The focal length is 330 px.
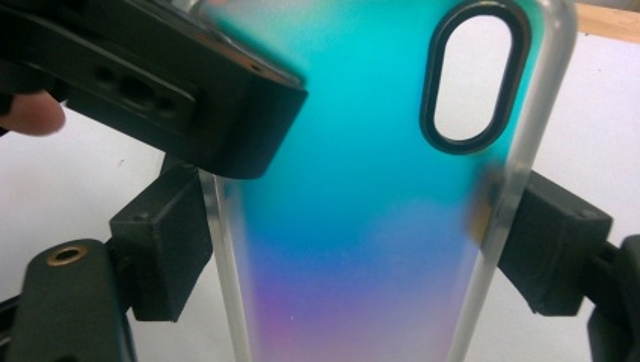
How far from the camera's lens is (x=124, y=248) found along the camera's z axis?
0.214 ft

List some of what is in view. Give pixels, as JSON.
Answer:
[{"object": "case", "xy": [363, 227]}]

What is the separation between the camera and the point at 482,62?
304 mm

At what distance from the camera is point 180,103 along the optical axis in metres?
0.05

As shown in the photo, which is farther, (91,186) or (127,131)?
(91,186)

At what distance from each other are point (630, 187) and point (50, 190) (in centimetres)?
43.5

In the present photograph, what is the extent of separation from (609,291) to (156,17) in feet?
0.32

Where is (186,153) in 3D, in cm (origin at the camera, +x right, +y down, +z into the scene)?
(-2.5, -0.5, 6.1)

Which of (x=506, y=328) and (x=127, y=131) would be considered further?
(x=506, y=328)

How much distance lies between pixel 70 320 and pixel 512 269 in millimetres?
93

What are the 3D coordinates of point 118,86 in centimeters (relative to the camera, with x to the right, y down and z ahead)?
(-3.4, -1.6, 5.5)

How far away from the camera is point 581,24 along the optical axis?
13.81 inches

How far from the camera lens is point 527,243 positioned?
3.03 inches

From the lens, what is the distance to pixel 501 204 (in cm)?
7.7

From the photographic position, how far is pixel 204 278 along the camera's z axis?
211 mm

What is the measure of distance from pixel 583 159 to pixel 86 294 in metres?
0.28

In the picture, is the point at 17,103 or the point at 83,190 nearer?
the point at 17,103

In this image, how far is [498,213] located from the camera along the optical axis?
0.08 meters
